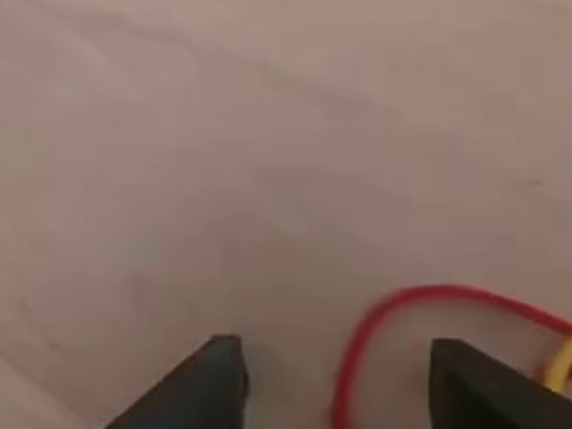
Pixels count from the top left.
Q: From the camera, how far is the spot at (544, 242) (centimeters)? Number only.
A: 11.4
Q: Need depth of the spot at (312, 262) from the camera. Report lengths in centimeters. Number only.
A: 11.1
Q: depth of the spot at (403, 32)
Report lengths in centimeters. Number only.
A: 11.5
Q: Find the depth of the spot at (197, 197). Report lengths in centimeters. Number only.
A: 11.1
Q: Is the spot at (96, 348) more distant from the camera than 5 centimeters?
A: Yes
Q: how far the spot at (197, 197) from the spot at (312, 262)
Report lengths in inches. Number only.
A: 0.8
